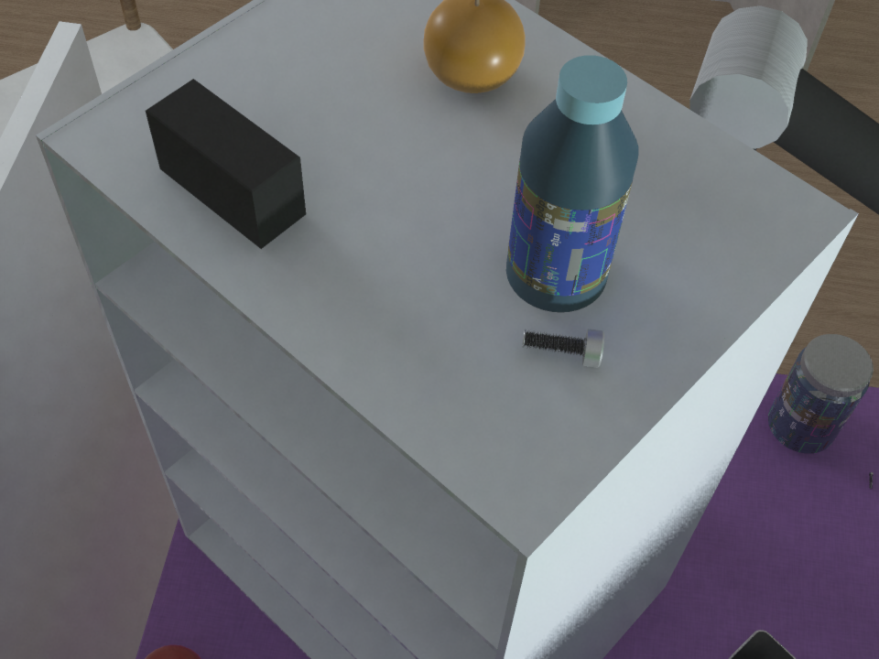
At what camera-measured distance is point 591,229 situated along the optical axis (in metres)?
0.544

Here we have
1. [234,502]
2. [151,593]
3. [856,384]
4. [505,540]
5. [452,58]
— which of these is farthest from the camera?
[151,593]

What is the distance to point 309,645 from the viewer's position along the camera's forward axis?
1.059 metres

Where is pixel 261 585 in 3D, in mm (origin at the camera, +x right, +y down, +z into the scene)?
(-171, 245, 1090)

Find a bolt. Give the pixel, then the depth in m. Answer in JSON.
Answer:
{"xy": [570, 344], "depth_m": 0.573}

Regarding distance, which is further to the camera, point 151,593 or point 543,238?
point 151,593

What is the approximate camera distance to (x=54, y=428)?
1.061 m

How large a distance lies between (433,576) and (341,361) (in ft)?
0.521

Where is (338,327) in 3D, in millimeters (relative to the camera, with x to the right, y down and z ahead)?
(-52, -1, 590)

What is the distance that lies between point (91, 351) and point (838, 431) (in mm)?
758

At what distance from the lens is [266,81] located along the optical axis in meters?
0.689

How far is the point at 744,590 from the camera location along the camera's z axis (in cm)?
110.8

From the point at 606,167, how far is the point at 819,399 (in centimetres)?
67.5

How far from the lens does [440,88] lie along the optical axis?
0.690 metres

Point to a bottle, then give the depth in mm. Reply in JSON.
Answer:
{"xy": [572, 189], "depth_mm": 519}

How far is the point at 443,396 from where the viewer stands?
56.8cm

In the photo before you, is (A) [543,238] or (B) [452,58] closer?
(A) [543,238]

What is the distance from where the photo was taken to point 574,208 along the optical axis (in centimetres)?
53.0

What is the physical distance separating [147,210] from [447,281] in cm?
17.1
